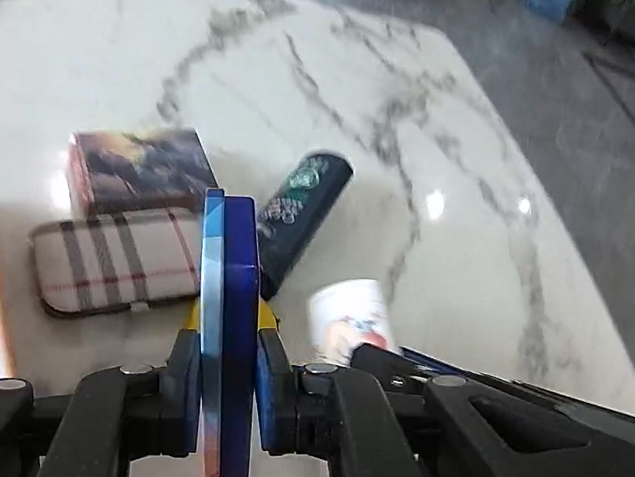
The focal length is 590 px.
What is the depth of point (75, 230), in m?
0.33
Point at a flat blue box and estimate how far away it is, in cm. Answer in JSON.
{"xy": [230, 309], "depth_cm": 12.6}
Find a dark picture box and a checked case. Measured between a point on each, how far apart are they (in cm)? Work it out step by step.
Dark picture box: pixel (142, 171), depth ≈ 36.7 cm
Checked case: pixel (119, 258), depth ≈ 32.4 cm
Offset in the image plane ≈ 5.1 cm
Depth offset = 36.7 - 32.4 = 4.3 cm
Total distance = √(offset in the image plane² + depth offset²) = √(5.1² + 4.3²) = 6.7 cm
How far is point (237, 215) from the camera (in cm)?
13.6
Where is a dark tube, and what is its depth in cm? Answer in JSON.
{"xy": [299, 203], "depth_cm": 38.5}
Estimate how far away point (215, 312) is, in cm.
12.6
